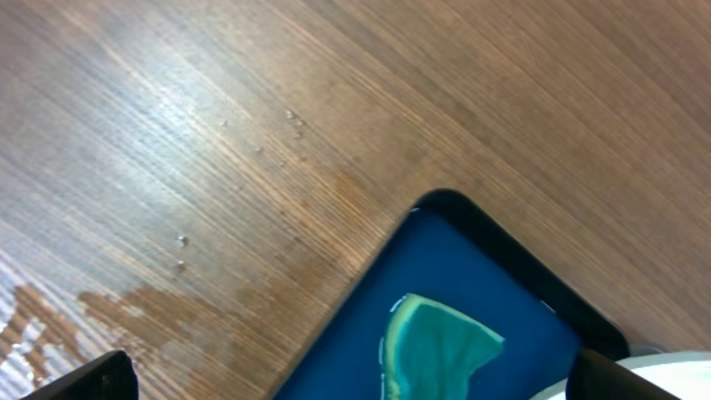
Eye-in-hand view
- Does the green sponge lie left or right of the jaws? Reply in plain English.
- Right for the green sponge.
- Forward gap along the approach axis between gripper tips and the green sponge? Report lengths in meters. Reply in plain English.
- About 0.136 meters.
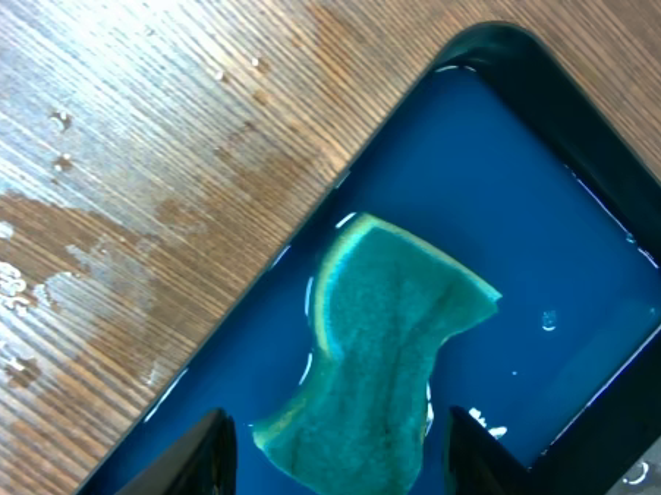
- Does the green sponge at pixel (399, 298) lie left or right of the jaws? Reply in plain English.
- Right for the green sponge.
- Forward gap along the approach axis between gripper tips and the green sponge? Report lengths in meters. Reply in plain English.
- About 0.092 meters.
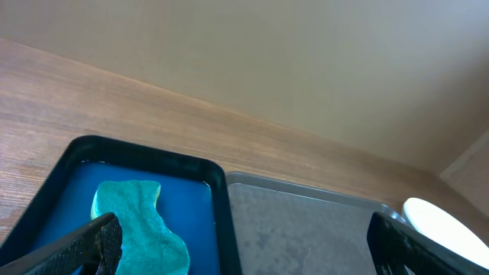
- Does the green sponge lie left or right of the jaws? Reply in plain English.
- Left for the green sponge.
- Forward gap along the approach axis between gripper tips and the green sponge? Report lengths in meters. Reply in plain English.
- About 0.085 meters.
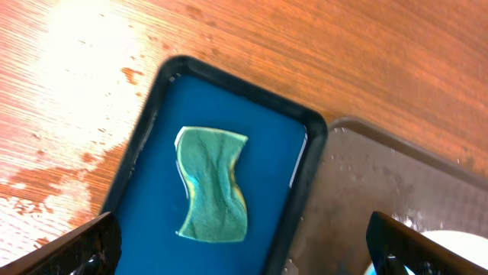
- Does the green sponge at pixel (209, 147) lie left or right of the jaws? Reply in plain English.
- Left for the green sponge.
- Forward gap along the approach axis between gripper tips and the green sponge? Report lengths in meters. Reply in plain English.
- About 0.148 meters.
